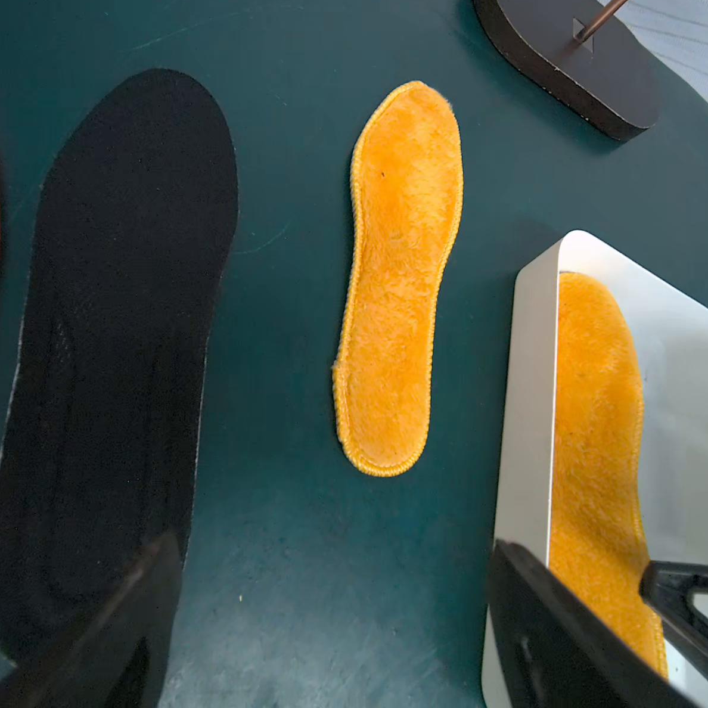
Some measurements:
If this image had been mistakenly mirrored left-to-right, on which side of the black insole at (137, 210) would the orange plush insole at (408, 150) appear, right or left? Left
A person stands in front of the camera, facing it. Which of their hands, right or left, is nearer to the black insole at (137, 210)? Right
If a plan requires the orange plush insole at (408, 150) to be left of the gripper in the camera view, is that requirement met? No
